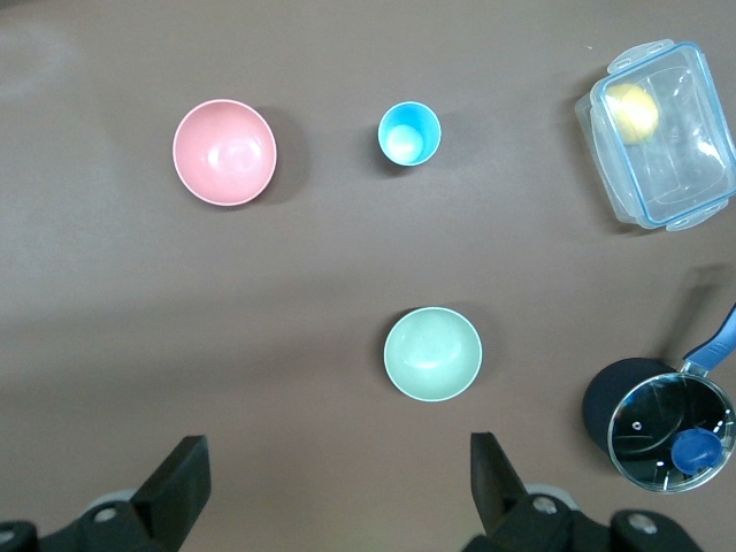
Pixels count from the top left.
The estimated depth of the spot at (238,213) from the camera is 633 millimetres.
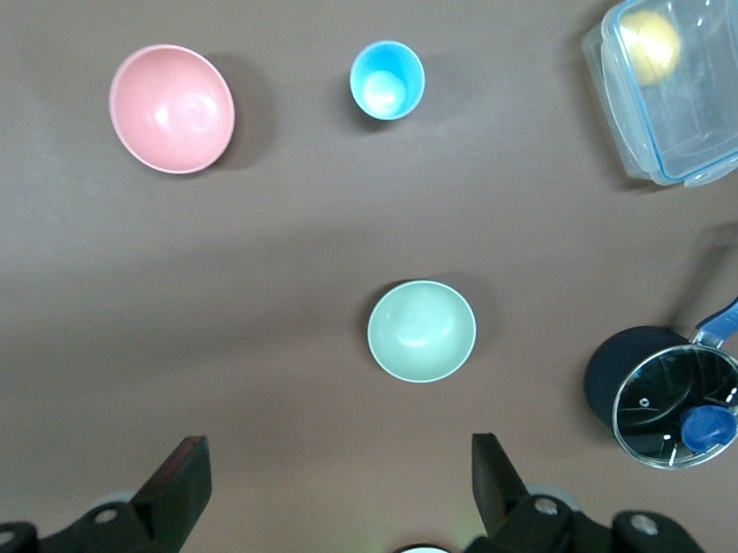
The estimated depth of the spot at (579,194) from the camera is 565 millimetres.
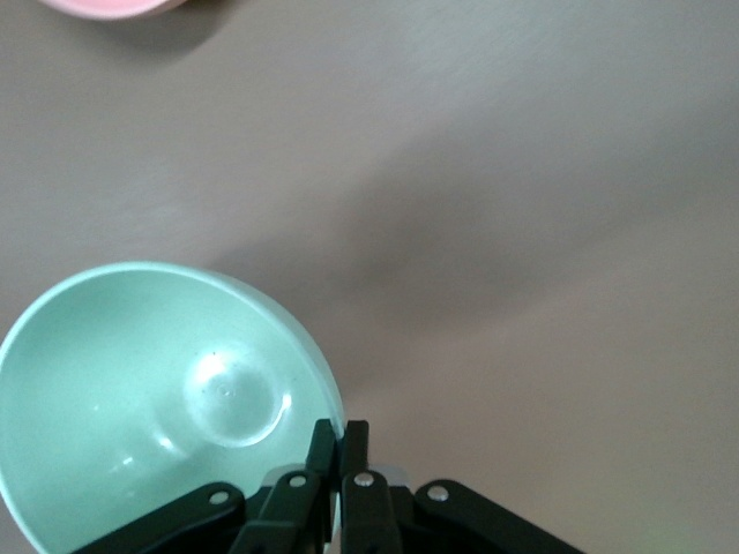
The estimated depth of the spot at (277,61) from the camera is 273 millimetres.
